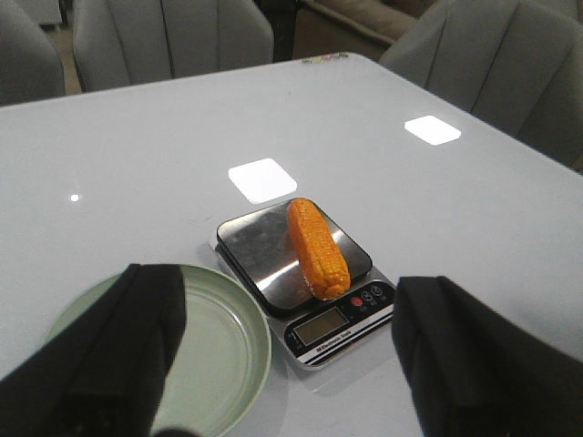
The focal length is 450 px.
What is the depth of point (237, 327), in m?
0.439
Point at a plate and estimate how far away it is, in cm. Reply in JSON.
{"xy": [217, 375], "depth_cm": 40.0}
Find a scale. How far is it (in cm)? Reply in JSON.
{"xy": [316, 330], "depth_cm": 43.0}
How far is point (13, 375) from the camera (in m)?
0.072
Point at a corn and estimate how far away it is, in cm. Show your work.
Location: (322, 263)
Edge pixels: (297, 255), (334, 241)
Size in the image = √((334 − 297)² + (255 − 241)²) = 40 px
True size ≈ 4.0 cm
Distance = focal length × true size / size in the image = 450 × 4.0 / 40 = 45.0 cm
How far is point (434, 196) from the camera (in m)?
0.671
